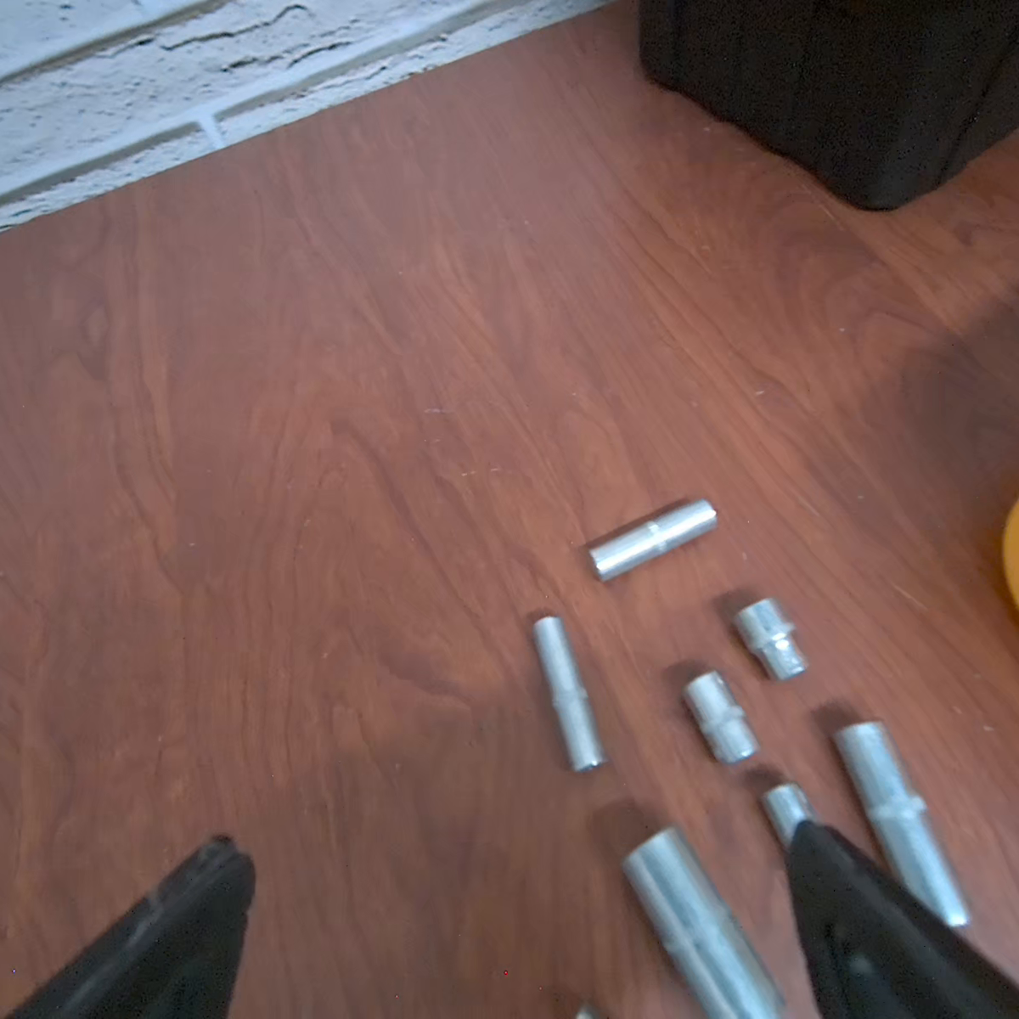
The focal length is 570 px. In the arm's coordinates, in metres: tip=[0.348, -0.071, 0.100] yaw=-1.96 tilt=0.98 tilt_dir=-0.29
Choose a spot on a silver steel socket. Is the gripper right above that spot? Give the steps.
Silver steel socket: pixel (711, 702)
Where the gripper would land: (575, 848)
Gap right in the image ≈ 0.044 m
Gap up in the image ≈ 0.037 m
Image right, in the arm's axes = (cos(yaw), sin(yaw)) = (cos(-1.96), sin(-1.96)) = (-0.379, -0.925)
Image up, in the arm's axes = (-sin(yaw), cos(yaw)) = (0.925, -0.379)
Move = gap right * image right + gap up * image up = 0.044 * (-0.379, -0.925) + 0.037 * (0.925, -0.379) = (0.018, -0.055) m
Target = tip + move = (0.348, -0.071) + (0.018, -0.055) = (0.366, -0.126) m
Distance to move = sqrt(0.018^2 + (-0.055)^2) = 0.058 m
Lined up (within 0.02 m)? 0.058 >= 0.02, so no
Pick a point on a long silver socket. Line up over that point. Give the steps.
Long silver socket: pixel (700, 931)
Where the gripper would land: (575, 848)
Gap right in the image ≈ 0.033 m
Gap up in the image ≈ -0.018 m
Image right, in the arm's axes = (cos(yaw), sin(yaw)) = (cos(-1.96), sin(-1.96)) = (-0.379, -0.925)
Image up, in the arm's axes = (-sin(yaw), cos(yaw)) = (0.925, -0.379)
Move = gap right * image right + gap up * image up = 0.033 * (-0.379, -0.925) + (-0.018) * (0.925, -0.379) = (-0.029, -0.024) m
Target = tip + move = (0.348, -0.071) + (-0.029, -0.024) = (0.319, -0.095) m
Distance to move = sqrt((-0.029)^2 + (-0.024)^2) = 0.038 m
Lined up before the move (within 0.02 m)? 0.038 >= 0.02, so no
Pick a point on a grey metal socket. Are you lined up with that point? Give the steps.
Grey metal socket: pixel (660, 536)
Where the gripper would land: (575, 848)
Gap right in the image ≈ 0.035 m
Gap up in the image ≈ 0.092 m
Image right, in the arm's axes = (cos(yaw), sin(yaw)) = (cos(-1.96), sin(-1.96)) = (-0.379, -0.925)
Image up, in the arm's axes = (-sin(yaw), cos(yaw)) = (0.925, -0.379)
Move = gap right * image right + gap up * image up = 0.035 * (-0.379, -0.925) + 0.092 * (0.925, -0.379) = (0.072, -0.067) m
Target = tip + move = (0.348, -0.071) + (0.072, -0.067) = (0.420, -0.138) m
Distance to move = sqrt(0.072^2 + (-0.067)^2) = 0.098 m
Lined up (within 0.02 m)? 0.098 >= 0.02, so no
